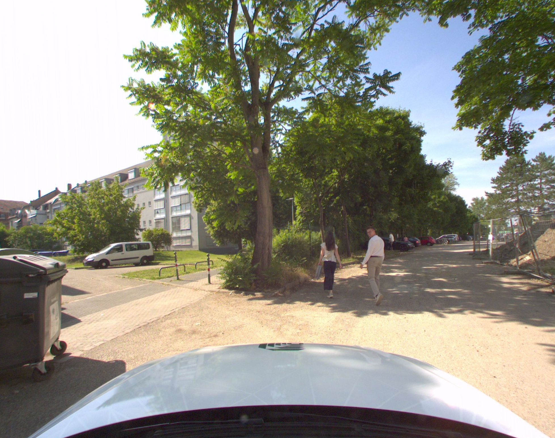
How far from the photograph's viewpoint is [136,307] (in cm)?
648

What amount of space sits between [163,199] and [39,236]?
132ft

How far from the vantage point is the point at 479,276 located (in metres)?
8.97

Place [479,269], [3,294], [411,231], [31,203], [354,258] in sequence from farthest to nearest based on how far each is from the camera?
[31,203], [411,231], [354,258], [479,269], [3,294]

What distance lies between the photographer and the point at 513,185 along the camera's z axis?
54.5 m

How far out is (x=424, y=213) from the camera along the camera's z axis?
49715 mm

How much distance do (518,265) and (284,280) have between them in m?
10.4

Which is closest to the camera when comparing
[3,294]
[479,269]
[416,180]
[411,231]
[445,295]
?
[3,294]

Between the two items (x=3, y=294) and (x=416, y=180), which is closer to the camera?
(x=3, y=294)

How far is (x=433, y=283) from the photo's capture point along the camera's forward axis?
8.17 meters

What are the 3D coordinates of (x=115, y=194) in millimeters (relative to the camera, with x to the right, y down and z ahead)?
(-16726, -2469, 28439)

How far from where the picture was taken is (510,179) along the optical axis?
5647 cm

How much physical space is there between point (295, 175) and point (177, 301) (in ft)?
17.9

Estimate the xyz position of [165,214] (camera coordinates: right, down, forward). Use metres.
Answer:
(-17.58, -0.62, 42.91)

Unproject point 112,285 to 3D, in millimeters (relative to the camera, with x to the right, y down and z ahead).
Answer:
(-6176, 2452, 10081)

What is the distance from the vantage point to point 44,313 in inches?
119

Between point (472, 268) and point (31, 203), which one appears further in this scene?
point (31, 203)

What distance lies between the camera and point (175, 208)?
42.0 m

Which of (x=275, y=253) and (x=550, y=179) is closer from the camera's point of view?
(x=275, y=253)

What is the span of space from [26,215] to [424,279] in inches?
4032

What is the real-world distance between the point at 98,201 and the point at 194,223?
12529mm

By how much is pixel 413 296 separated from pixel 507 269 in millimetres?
6549

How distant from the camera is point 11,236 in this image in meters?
58.4
